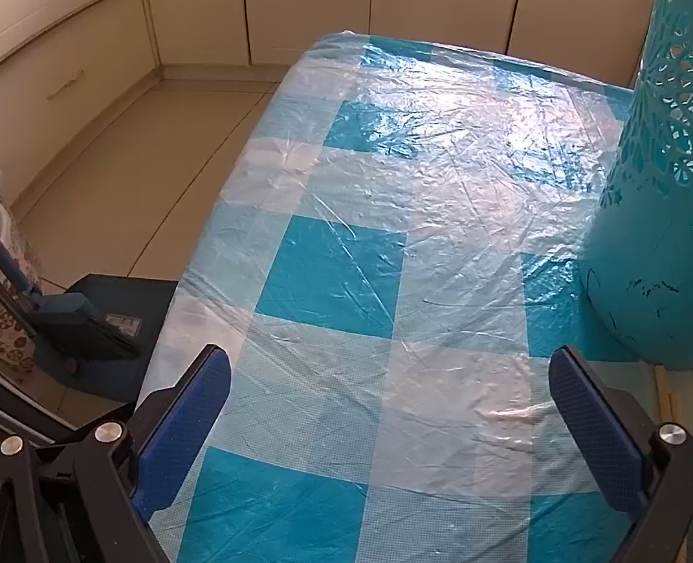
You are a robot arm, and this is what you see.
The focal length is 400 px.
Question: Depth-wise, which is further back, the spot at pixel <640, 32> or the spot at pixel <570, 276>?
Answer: the spot at pixel <640, 32>

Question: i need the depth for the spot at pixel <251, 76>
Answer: 1098 mm

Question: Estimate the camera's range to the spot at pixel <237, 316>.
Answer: 156 mm

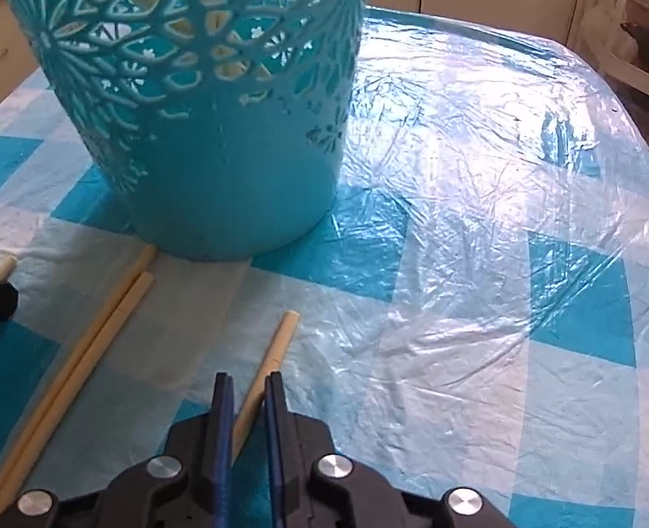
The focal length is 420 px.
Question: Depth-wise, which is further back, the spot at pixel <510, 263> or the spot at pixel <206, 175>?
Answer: the spot at pixel <510, 263>

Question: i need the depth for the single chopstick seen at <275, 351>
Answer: 134 mm

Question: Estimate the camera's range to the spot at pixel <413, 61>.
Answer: 257 mm

